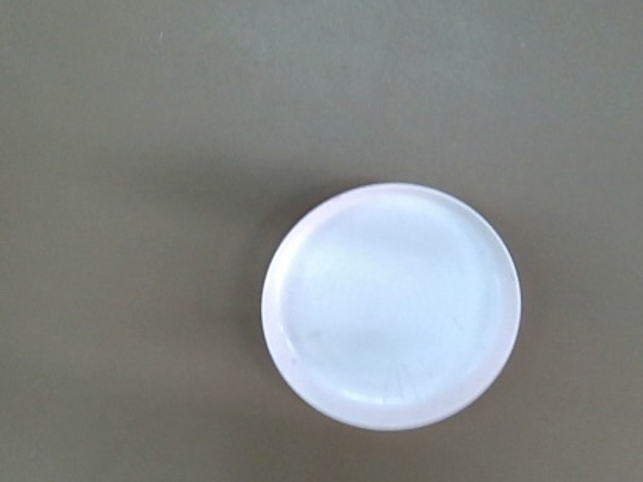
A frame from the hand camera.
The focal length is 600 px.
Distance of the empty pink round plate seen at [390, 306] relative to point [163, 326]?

The distance separating point [163, 326] and the empty pink round plate seen at [390, 306] is roughly 17 centimeters.

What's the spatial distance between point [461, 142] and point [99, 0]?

The vector from point [461, 142] to point [99, 0] has a length of 26 centimeters.

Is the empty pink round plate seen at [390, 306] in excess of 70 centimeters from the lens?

Nope.

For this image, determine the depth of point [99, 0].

The depth of point [99, 0] is 41 centimeters.

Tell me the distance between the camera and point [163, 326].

The distance between the camera and point [163, 326] comes out to 46 centimeters.

